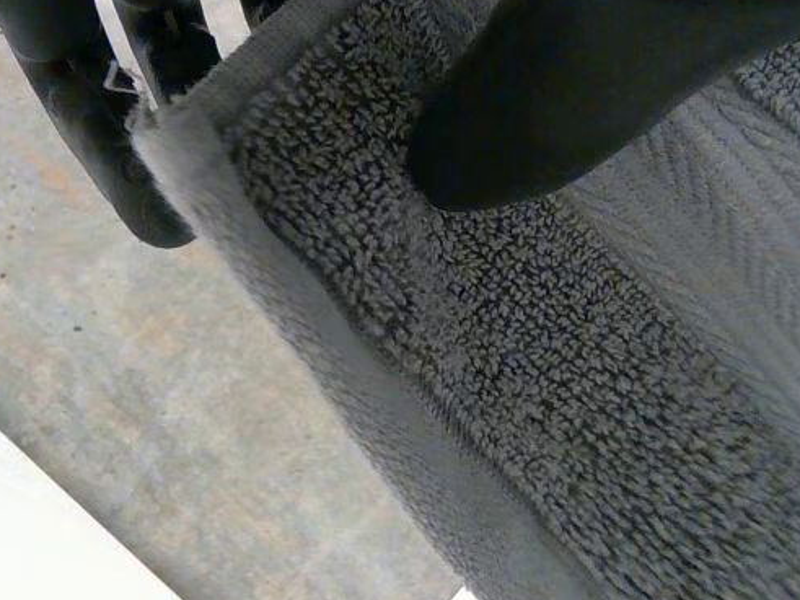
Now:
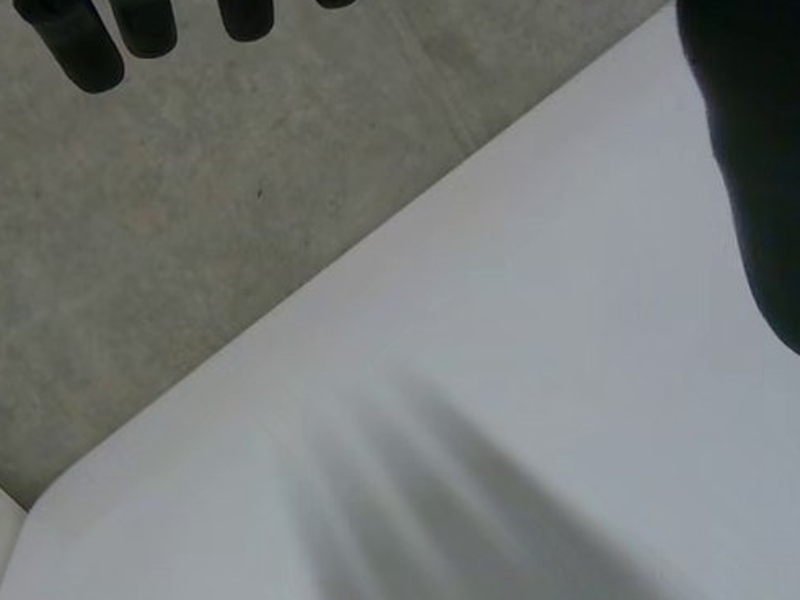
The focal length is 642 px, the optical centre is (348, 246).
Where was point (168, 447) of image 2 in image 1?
out of view
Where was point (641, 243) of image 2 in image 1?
out of view
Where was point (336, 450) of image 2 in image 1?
out of view
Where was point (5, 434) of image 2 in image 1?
out of view
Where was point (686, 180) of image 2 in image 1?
out of view
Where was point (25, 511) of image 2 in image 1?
out of view
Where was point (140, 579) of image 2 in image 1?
out of view
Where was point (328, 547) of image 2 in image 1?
out of view
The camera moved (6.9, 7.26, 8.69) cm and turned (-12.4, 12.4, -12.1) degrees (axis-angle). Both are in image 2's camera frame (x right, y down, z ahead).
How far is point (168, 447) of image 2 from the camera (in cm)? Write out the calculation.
Match in image 1: out of view, so can't triangulate
Depth by eye ≈ 49.9 cm
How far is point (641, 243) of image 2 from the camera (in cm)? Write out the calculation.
Match in image 1: out of view, so can't triangulate
Depth by eye ≈ 34.3 cm
